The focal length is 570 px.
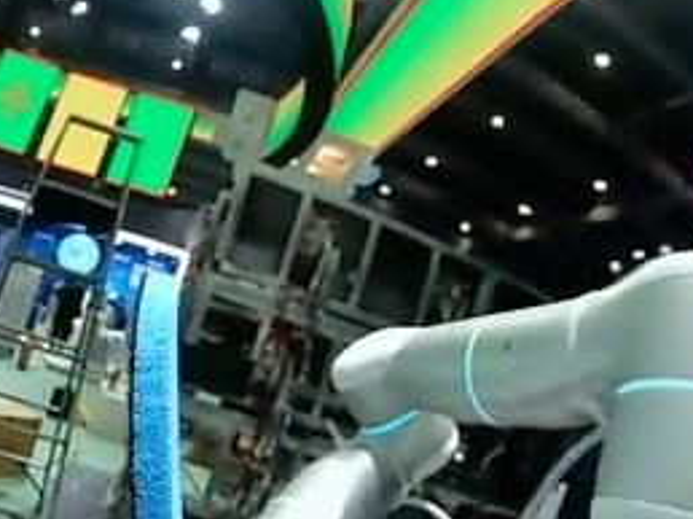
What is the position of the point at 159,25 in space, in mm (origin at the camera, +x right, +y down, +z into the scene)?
(-2038, -2940, 6293)

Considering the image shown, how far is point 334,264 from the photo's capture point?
2255mm

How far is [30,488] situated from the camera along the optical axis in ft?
8.629

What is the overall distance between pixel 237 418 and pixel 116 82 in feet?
18.872

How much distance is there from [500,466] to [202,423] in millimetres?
1366

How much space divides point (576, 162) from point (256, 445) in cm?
604.4

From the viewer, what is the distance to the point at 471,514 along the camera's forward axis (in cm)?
248.7

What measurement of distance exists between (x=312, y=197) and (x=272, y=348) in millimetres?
614

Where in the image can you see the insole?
[154,477]

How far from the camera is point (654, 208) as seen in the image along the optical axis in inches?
261.38

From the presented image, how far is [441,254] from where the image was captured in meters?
2.379

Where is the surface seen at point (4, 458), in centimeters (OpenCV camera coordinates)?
(-177.3, 100.5, 244.9)

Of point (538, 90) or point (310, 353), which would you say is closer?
point (310, 353)

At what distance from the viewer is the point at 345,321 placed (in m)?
2.248

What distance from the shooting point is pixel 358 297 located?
7.453 feet

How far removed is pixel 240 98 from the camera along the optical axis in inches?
269.41

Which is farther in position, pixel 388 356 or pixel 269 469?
pixel 269 469

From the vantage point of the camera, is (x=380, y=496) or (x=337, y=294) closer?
(x=380, y=496)
